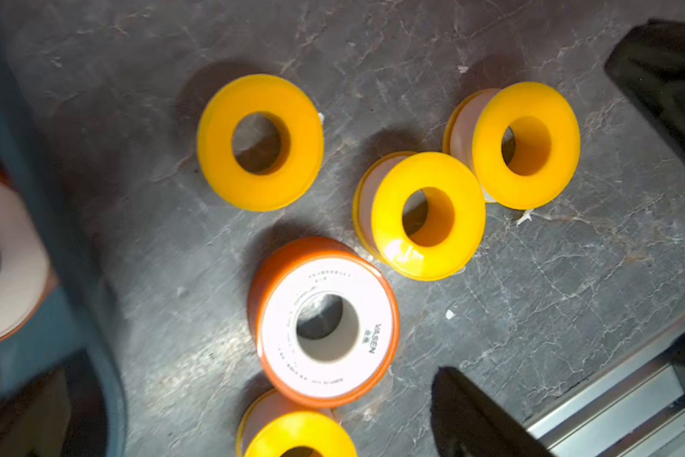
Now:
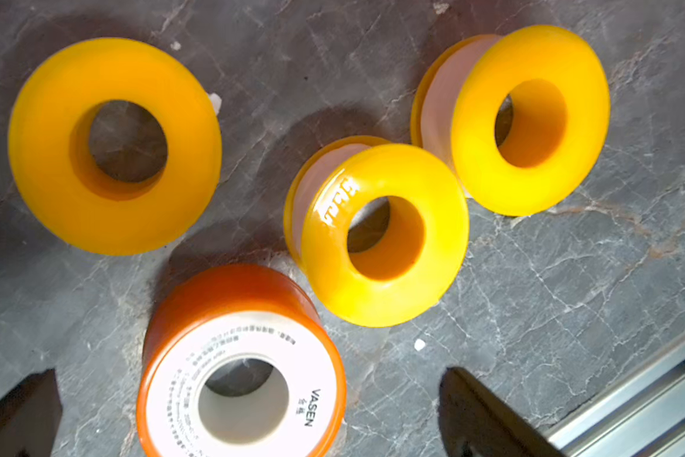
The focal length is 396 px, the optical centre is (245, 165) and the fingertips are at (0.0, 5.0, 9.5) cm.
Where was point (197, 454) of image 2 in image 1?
[292, 365]
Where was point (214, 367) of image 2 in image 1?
[309, 298]
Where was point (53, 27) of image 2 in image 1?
[214, 67]
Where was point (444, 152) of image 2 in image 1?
[467, 160]
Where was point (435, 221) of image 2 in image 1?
[462, 206]
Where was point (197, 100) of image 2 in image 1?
[310, 115]
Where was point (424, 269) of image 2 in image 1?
[454, 241]
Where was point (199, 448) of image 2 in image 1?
[294, 360]
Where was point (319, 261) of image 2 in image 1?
[381, 229]
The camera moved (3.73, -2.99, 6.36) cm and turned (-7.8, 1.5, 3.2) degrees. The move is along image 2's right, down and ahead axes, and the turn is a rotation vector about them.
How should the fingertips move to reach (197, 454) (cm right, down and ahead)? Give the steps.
Match in image 1: (292, 365)
Lens distortion: small
Without the rotation = (292, 365) rotated by (7.8, -1.5, -3.2) degrees = (288, 298)
Parallax in y = 298 - 454 = -156 px
Pixels from centre = 298 - 165 = 133 px
Depth = (focal length * move down - pixels from centre * move ahead) / parallax = (396 * (-2.99) - 133 * 6.36) / (-156) = (-1184.04 - 845.88) / (-156) = -2029.92 / (-156) = 13.0 cm
Right of the camera: about -1.6 cm
Down from the camera: about 8.9 cm
From the fingertips = (right, down, depth) - fingertips = (-1.6, 8.9, 13.0) - (0.0, 5.0, 9.5) = (-1.6, 3.9, 3.5) cm
Between the fingers? no
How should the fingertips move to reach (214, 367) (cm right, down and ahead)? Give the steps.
Match in image 1: (309, 298)
Lens distortion: small
Without the rotation = (309, 298) rotated by (7.8, -1.5, -3.2) degrees = (302, 237)
Parallax in y = 237 - 367 = -130 px
Pixels from centre = 237 - 165 = 72 px
Depth = (focal length * move down - pixels from centre * move ahead) / parallax = (396 * (-2.99) - 72 * 6.36) / (-130) = (-1184.04 - 457.92) / (-130) = -1641.96 / (-130) = 12.6 cm
Right of the camera: about -1.0 cm
Down from the camera: about 6.0 cm
From the fingertips = (right, down, depth) - fingertips = (-1.0, 6.0, 12.6) - (0.0, 5.0, 9.5) = (-1.0, 1.0, 3.1) cm
Between the fingers? no
